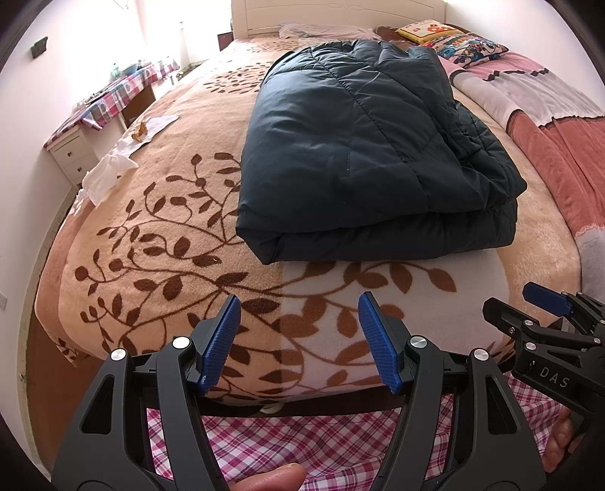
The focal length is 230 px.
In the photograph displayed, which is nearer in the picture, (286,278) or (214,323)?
(214,323)

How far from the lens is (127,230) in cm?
24.3

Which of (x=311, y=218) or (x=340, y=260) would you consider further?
(x=340, y=260)

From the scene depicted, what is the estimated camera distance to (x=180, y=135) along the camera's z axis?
14.34 inches

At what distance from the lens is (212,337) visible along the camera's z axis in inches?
3.21

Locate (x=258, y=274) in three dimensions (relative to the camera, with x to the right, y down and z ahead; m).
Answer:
(-0.038, 0.030, 0.207)

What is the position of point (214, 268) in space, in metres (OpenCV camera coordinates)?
(-0.082, 0.026, 0.211)

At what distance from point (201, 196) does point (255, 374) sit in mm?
215

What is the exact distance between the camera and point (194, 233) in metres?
0.235

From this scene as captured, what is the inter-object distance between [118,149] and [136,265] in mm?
369

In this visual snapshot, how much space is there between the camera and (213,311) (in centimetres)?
18.9

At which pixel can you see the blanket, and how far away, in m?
(159, 234), 0.237 m

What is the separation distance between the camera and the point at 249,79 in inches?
20.80

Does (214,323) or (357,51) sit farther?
(357,51)

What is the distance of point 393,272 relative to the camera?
0.204 m

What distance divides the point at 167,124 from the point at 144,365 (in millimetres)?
507

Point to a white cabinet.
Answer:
(72,151)

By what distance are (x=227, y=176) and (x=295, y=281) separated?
0.173 metres

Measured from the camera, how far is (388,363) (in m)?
0.073

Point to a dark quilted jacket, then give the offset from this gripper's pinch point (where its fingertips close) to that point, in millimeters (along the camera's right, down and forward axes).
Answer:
[363,151], offset (44, -97, 15)
